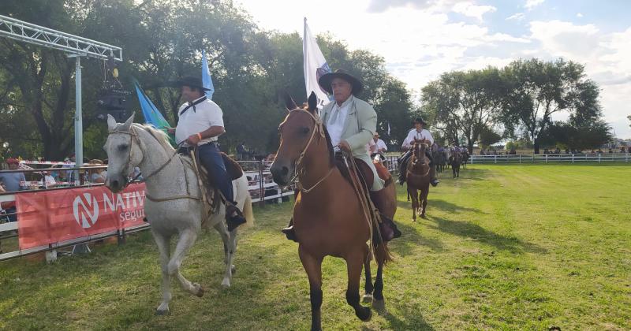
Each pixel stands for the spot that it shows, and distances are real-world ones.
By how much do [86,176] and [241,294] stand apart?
21.4ft

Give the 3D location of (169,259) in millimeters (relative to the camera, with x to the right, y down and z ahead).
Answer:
(-1964, 1272, 5090)

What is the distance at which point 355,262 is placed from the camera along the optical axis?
3.91 m

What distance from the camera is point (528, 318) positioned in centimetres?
442

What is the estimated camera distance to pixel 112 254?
7.73 meters

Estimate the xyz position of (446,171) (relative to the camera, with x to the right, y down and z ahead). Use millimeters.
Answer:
(11697, 527, 33594)

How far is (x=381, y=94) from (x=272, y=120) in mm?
26776

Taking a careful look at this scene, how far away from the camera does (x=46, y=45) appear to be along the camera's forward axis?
43.1 feet

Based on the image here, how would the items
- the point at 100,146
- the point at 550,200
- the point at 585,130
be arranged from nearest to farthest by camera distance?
the point at 550,200
the point at 100,146
the point at 585,130

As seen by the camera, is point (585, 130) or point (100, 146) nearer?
point (100, 146)

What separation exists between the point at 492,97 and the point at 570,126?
1384 centimetres

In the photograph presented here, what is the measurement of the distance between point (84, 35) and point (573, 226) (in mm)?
26333

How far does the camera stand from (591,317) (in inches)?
174

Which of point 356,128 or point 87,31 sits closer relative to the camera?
point 356,128

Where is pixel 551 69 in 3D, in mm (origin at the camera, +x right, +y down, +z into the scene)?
(36679, -14880, 58562)

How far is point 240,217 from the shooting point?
546 cm

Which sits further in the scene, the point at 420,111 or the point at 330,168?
the point at 420,111

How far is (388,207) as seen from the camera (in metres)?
4.89

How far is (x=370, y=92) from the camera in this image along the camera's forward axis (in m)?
51.7

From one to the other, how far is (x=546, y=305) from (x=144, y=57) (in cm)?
2693

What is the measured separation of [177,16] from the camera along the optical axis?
2842 centimetres

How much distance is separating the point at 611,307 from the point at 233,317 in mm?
4662

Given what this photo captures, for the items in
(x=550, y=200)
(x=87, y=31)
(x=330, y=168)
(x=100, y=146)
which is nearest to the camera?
(x=330, y=168)
